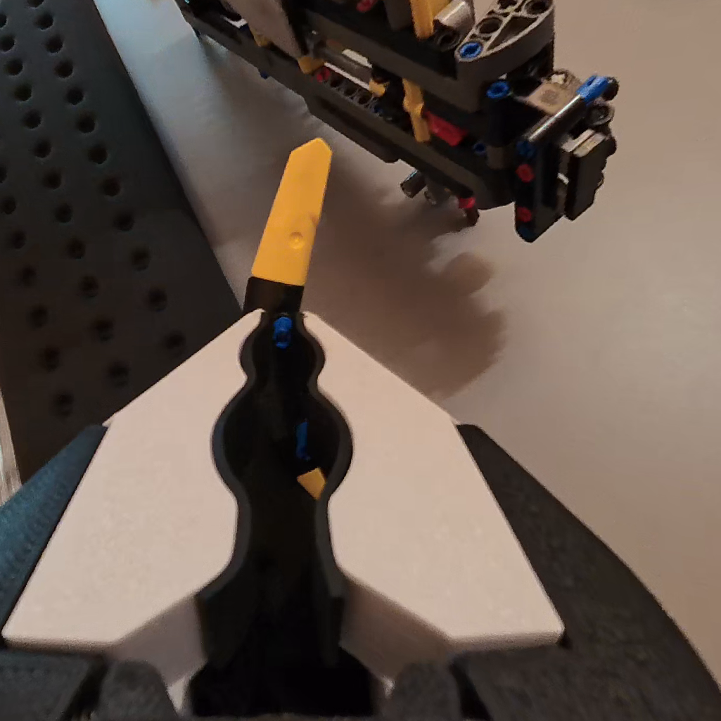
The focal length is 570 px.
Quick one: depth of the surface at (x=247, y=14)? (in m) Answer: 0.185
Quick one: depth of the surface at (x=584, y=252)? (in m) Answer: 0.218
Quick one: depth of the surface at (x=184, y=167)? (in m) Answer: 0.261
